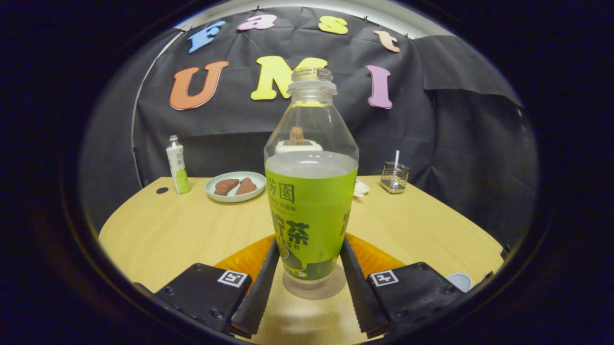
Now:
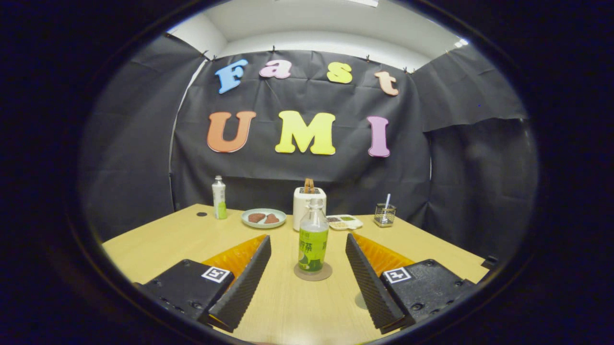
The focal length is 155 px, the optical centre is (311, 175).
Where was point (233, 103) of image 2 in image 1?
[203, 58]
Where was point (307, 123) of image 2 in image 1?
[292, 67]
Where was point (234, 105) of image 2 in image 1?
[203, 60]
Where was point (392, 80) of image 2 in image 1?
[393, 40]
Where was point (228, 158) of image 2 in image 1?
[193, 116]
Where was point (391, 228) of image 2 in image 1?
[402, 195]
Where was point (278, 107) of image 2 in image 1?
[257, 53]
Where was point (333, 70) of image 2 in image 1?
[326, 22]
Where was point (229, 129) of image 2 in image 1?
[195, 83]
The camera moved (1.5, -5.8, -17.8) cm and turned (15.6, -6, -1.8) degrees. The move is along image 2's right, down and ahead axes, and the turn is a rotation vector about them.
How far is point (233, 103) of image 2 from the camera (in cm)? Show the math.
Match in image 1: (203, 58)
Lens distortion: too large to triangulate
Depth by eye ≈ 74.7 cm
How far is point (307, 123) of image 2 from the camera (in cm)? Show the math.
Match in image 1: (292, 67)
Lens distortion: too large to triangulate
Depth by eye ≈ 80.2 cm
